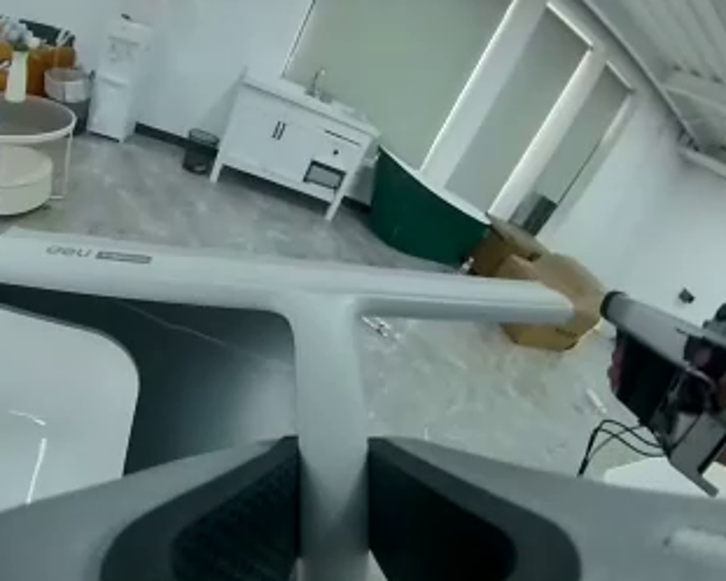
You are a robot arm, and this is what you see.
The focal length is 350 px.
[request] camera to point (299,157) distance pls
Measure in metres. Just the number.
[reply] 2.415
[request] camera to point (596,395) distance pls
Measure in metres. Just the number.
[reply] 2.650
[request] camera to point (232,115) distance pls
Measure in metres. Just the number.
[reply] 2.103
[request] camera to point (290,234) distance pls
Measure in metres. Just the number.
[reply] 2.296
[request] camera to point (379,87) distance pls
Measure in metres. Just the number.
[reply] 2.762
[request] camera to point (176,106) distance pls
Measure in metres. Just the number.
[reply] 2.376
